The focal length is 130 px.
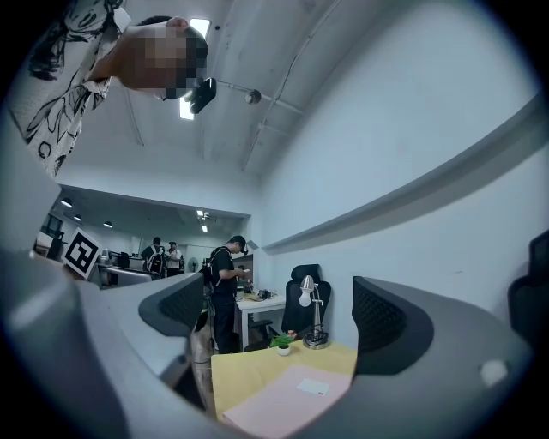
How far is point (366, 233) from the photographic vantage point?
796 mm

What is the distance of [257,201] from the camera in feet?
8.828

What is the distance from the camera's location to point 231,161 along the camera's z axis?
269.4 cm

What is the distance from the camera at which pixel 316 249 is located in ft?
4.106

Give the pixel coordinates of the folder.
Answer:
(283, 399)

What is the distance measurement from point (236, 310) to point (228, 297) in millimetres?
227

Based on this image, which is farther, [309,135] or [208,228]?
[208,228]

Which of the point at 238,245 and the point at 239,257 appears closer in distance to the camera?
the point at 238,245

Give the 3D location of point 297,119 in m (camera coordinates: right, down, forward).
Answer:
(0.336, -1.423, 1.631)

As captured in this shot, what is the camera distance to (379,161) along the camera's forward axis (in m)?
0.619

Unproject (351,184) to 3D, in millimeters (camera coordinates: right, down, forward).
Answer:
(532, -220, 809)

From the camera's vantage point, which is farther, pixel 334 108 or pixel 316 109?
pixel 316 109

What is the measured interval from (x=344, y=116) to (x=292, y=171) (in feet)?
2.865

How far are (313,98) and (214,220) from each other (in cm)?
484.3

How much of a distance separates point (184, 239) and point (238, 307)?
15.178 feet

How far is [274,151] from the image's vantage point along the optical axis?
7.396ft

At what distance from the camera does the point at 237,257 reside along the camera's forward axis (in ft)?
14.373

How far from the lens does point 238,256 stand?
4.179m
